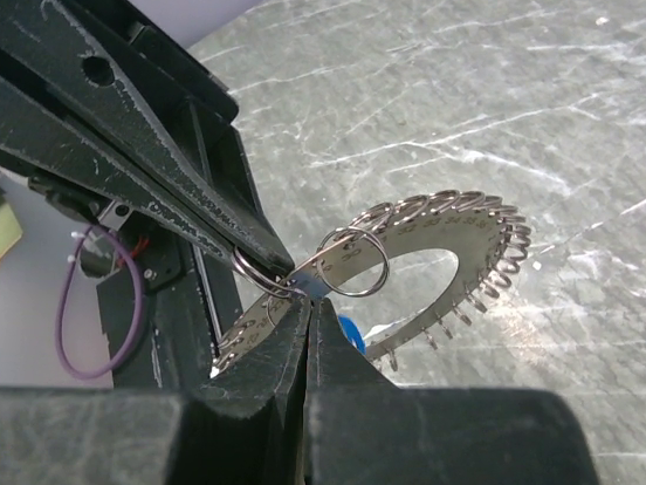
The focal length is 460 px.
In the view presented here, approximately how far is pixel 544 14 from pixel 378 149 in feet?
0.711

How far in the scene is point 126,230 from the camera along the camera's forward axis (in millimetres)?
515

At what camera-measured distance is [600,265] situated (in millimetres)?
349

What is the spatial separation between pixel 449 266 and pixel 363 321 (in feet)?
0.290

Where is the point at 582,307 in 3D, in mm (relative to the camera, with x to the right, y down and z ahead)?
(196, 49, 342)

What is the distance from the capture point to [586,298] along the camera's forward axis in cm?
34.3

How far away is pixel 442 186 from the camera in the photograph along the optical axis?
42.8 cm

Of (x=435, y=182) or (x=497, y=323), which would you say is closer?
(x=497, y=323)

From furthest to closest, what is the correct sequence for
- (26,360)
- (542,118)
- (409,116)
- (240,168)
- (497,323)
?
(26,360), (409,116), (542,118), (497,323), (240,168)

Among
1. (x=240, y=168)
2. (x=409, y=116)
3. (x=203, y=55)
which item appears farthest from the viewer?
(x=203, y=55)

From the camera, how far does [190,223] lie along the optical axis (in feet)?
0.464

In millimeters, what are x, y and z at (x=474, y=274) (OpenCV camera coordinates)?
(73, 16, 220)

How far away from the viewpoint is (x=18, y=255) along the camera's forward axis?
613mm

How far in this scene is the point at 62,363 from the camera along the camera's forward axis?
1.648 ft

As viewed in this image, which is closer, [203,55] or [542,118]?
[542,118]

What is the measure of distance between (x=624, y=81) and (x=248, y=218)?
16.06 inches

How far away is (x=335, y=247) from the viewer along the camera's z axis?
0.510 feet

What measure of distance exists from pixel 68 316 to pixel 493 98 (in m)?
0.519

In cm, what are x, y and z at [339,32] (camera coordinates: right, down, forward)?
(2.1, -25.7, 56.4)

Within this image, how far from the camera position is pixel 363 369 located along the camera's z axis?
8.7 centimetres

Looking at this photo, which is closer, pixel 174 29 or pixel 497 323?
pixel 497 323

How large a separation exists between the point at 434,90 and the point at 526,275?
21.8 centimetres

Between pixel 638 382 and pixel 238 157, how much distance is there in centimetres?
31.1
